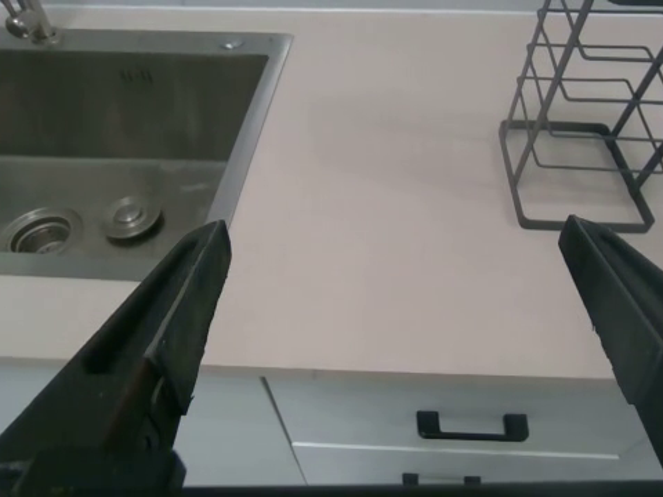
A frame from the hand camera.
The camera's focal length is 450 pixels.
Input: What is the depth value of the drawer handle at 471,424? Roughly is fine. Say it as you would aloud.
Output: Forty-one centimetres
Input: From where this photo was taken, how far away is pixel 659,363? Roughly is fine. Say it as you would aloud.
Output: Eight centimetres
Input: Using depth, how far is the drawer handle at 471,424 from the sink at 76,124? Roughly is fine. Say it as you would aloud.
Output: Seventy centimetres
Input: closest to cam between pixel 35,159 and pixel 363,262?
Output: Pixel 363,262
